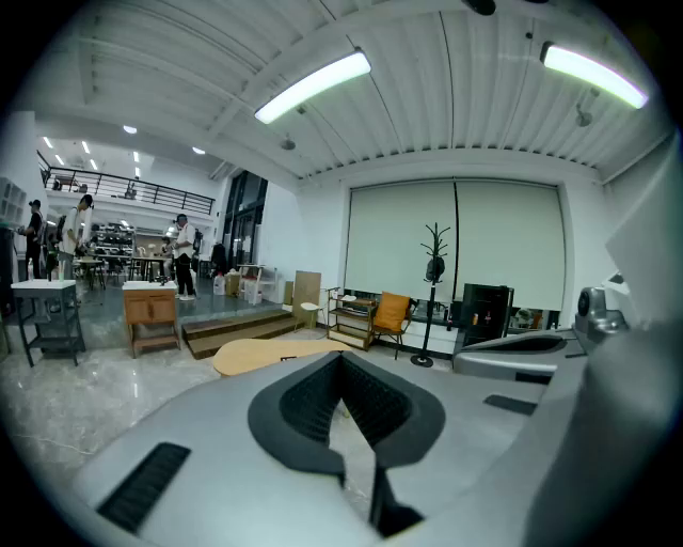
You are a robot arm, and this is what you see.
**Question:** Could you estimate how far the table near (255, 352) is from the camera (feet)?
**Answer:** That's 3.4 feet.

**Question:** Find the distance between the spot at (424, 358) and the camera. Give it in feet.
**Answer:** Looks like 6.0 feet.

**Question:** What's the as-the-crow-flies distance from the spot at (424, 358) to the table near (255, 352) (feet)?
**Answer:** About 6.4 feet, straight-line.

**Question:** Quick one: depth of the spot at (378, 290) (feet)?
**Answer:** Roughly 8.5 feet.

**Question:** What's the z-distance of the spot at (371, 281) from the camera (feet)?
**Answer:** Maybe 8.7 feet.

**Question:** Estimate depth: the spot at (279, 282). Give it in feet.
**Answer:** About 11.0 feet.

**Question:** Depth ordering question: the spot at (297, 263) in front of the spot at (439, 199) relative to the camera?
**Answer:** No.

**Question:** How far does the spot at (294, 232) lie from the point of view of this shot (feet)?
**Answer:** It's roughly 10.9 feet from the lens.

